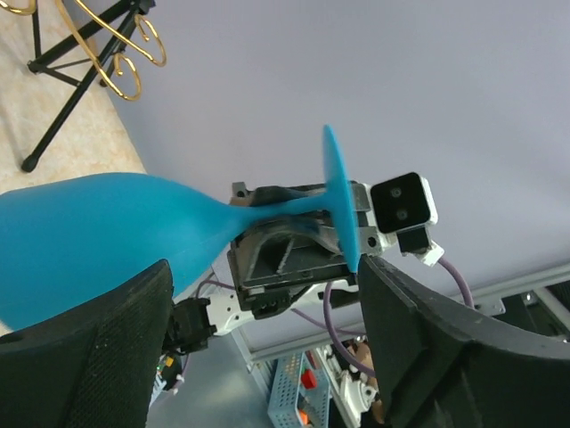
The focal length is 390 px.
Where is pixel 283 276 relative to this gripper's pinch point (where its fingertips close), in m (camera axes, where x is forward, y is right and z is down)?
(0.105, 0.005, 0.022)

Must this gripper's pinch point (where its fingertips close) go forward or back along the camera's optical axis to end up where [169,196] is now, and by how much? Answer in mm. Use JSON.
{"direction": "forward", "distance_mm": 36}

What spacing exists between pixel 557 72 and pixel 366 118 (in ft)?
1.146

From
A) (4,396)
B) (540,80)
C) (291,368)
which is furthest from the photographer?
(291,368)

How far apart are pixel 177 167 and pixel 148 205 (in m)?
0.799

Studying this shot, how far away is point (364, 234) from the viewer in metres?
0.267

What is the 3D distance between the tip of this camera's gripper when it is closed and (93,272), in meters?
0.079

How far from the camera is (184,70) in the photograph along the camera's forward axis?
88.3cm

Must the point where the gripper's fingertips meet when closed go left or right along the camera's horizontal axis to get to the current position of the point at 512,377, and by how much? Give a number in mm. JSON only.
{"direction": "right", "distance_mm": 39}

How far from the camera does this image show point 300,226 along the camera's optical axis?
0.692 feet

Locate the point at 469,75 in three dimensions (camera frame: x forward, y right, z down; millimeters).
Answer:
(755, 357, -269)

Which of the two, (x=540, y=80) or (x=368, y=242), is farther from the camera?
(x=540, y=80)

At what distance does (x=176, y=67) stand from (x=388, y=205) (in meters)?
0.745

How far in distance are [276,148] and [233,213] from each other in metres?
0.700

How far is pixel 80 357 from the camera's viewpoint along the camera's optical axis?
0.073m

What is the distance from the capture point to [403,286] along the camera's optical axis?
109 millimetres

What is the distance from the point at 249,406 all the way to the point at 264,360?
0.400 feet

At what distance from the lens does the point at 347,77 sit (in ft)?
2.649

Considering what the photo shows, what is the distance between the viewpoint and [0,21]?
64.7 centimetres

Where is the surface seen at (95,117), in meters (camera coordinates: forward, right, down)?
(0.793, -0.400, -0.204)

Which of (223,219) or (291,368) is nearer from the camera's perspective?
(223,219)

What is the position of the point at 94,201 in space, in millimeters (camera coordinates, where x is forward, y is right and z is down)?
(174, -88, -6)

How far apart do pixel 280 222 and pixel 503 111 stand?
0.728 metres

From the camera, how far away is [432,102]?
2.568 ft

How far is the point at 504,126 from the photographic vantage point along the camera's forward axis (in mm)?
766

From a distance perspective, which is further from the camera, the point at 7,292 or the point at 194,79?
the point at 194,79

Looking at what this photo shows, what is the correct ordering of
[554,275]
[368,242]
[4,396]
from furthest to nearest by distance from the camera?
1. [554,275]
2. [368,242]
3. [4,396]
